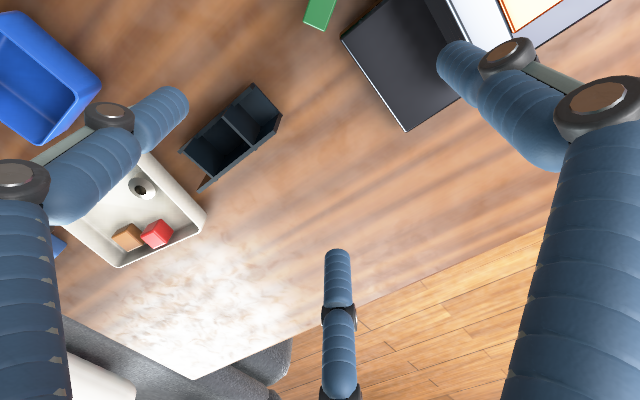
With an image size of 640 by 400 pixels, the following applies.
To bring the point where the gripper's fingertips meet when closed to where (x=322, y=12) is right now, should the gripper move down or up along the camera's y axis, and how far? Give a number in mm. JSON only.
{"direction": "up", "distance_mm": 137}

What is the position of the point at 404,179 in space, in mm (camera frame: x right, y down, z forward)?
(114, -28, 446)

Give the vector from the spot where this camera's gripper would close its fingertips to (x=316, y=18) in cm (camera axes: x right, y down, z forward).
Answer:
(-0.3, -13.3, 11.8)

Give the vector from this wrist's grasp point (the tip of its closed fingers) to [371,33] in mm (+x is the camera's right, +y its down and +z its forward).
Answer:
(50, -139, 155)

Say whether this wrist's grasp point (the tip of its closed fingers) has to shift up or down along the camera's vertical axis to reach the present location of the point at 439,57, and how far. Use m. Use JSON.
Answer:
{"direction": "up", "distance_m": 0.034}

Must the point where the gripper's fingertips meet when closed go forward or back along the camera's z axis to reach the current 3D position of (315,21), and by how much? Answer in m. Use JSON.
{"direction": "forward", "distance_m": 0.120}

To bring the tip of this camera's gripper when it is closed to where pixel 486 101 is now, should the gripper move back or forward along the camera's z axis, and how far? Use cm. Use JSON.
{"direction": "back", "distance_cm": 7.2}

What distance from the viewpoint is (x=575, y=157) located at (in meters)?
0.061

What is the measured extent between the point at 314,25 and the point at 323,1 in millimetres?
20

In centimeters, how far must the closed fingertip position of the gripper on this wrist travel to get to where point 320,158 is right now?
26.8

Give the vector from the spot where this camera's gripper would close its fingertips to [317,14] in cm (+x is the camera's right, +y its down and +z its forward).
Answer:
(-0.2, -13.5, 11.7)

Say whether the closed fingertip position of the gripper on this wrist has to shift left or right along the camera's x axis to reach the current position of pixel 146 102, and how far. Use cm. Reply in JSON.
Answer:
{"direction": "left", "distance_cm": 6.7}

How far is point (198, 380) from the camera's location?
1352mm

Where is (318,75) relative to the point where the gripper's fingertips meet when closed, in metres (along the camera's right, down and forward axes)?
(-0.001, -0.117, 0.204)

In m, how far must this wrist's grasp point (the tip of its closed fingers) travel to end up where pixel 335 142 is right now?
0.258

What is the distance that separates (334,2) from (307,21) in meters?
0.027

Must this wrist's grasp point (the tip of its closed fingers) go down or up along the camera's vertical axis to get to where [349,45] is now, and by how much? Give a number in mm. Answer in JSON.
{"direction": "up", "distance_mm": 130}

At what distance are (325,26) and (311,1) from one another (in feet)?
0.073

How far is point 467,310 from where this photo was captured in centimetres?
180.0

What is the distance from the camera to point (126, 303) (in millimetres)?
632
